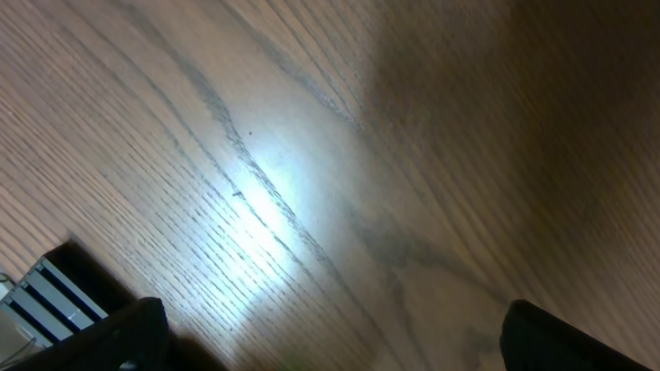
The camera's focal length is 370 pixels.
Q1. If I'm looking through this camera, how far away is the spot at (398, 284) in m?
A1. 0.239

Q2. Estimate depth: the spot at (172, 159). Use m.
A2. 0.231

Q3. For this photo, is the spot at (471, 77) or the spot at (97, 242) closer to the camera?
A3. spot at (471, 77)

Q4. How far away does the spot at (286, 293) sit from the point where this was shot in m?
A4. 0.248

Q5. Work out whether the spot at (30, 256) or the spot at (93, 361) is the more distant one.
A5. spot at (30, 256)

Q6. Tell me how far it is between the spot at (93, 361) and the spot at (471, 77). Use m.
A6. 0.205

